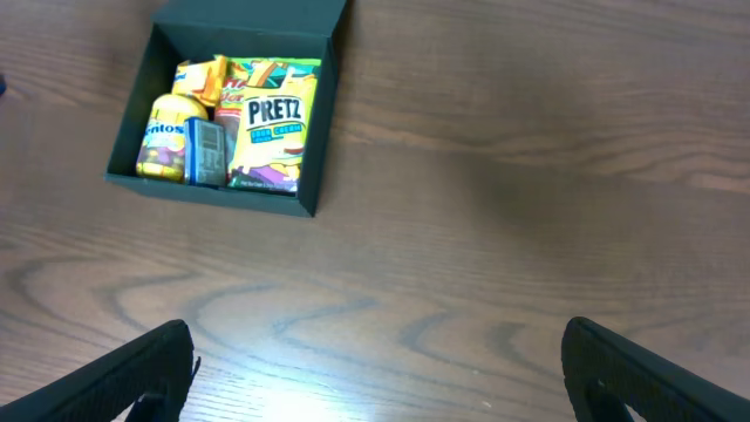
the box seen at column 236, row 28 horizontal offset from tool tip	left by 5.8 in
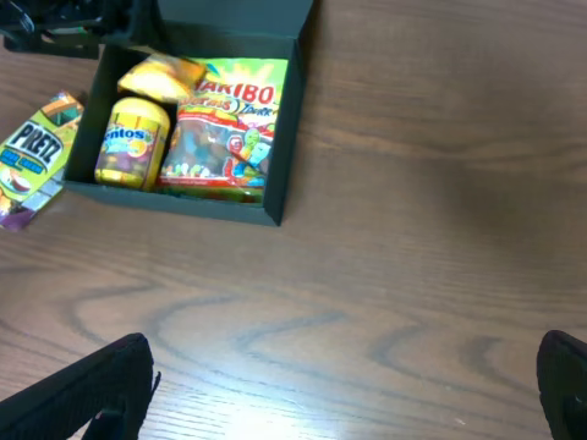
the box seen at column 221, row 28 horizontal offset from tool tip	left by 4.8 in
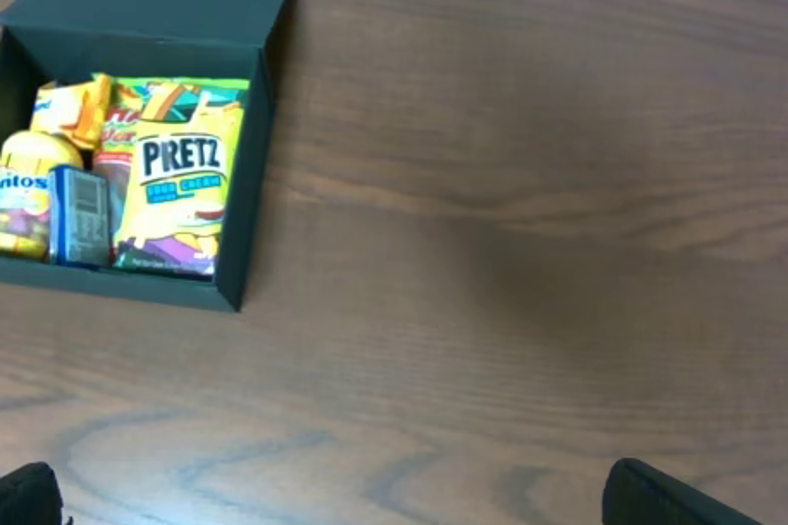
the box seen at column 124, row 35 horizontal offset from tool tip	left by 5.8 in
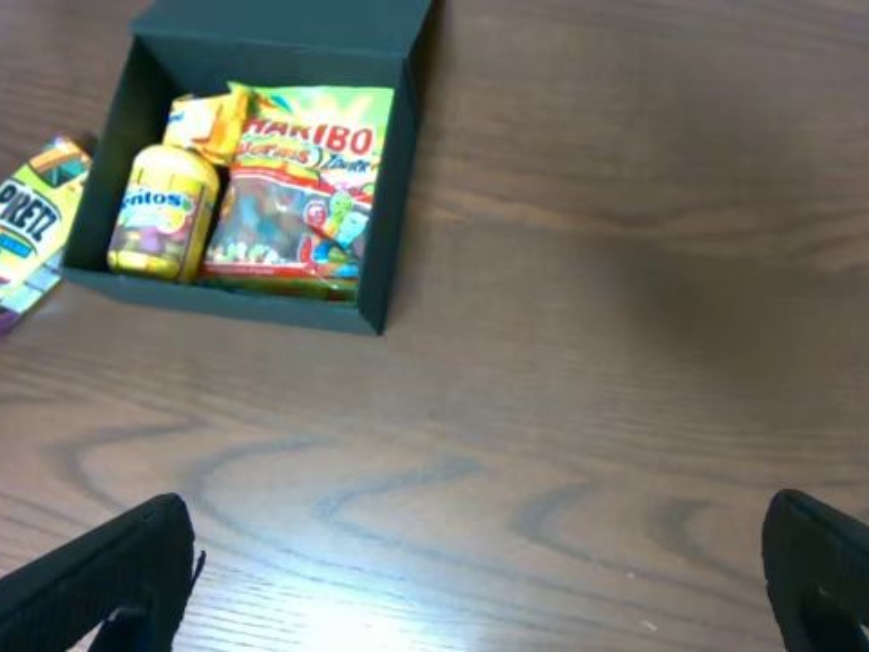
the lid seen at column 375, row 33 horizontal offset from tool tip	left by 2.7 in
